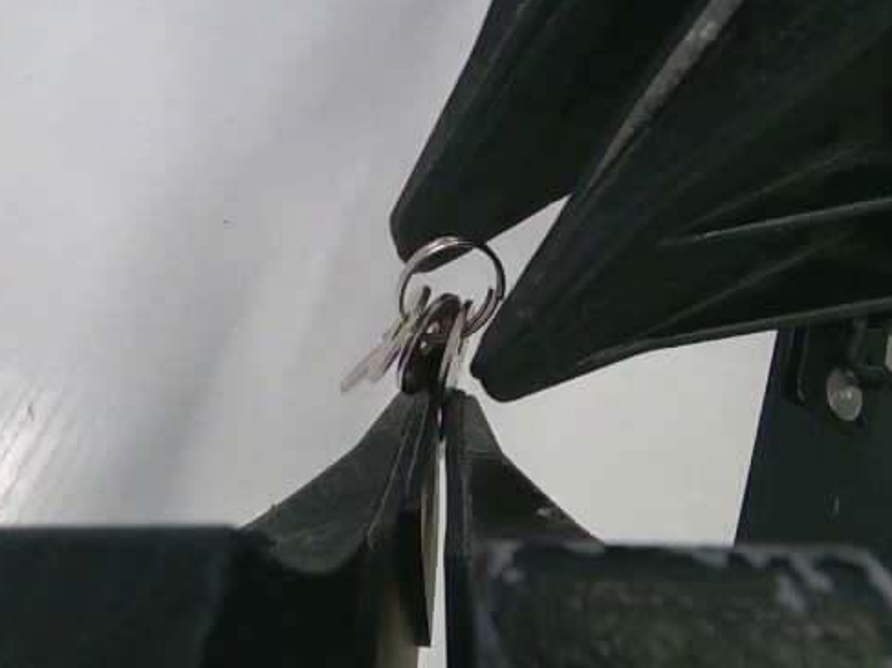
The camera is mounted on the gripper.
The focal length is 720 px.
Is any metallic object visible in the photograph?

Yes, there is.

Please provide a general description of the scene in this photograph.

A dark gripper at the bottom of the view holds a bunch of thin, flat items joined by a metal split ring. A second set of dark fingers reaches in from the upper right, with its tips close to the ring. Behind them is a pale, mostly plain surface.

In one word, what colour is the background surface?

White

